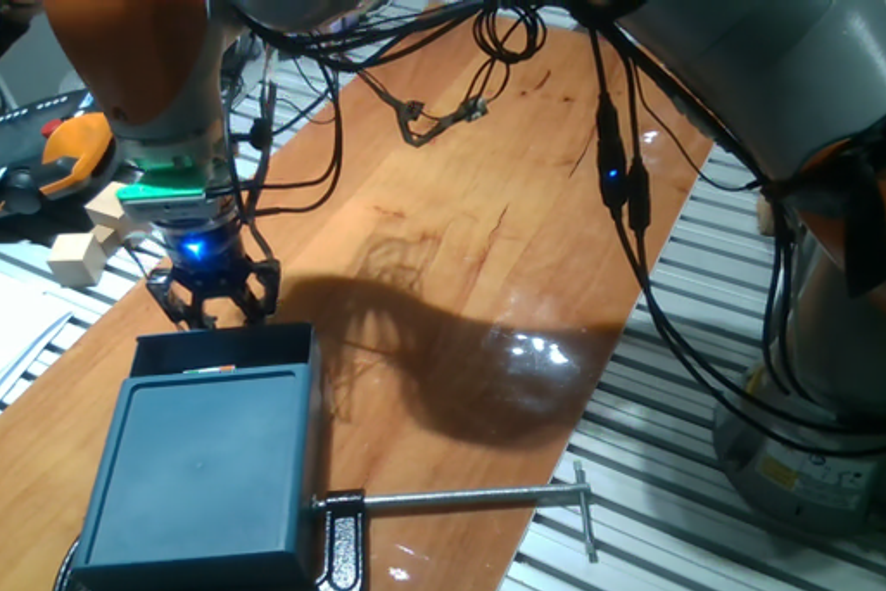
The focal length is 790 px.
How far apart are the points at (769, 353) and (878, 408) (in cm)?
10.0
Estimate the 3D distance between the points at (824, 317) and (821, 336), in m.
0.017
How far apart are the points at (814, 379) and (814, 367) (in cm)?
1.0
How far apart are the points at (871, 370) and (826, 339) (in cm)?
4.2
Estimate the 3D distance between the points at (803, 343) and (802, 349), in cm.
0.6
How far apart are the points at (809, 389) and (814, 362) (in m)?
0.024
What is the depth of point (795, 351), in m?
0.688
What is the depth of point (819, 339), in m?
0.675
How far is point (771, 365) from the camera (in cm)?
71.3
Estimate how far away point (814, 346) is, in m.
0.677
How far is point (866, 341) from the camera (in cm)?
66.0
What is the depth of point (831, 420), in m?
0.679
